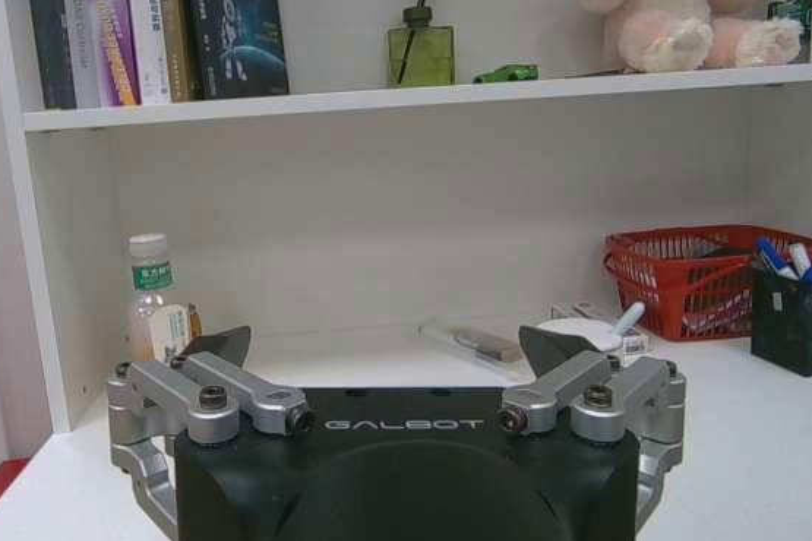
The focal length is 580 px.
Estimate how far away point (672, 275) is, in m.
0.726
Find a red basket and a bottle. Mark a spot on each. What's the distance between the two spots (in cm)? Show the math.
Red basket: at (694, 293), depth ≈ 72.6 cm
Bottle: at (420, 47), depth ≈ 78.8 cm
Gap in the image plane ≈ 47.1 cm
Depth gap = 78.8 - 72.6 = 6.2 cm
Total distance = √(gap in the image plane² + depth gap²) = √(47.1² + 6.2²) = 47.5 cm
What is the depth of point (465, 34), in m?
0.828
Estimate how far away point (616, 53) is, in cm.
75.2
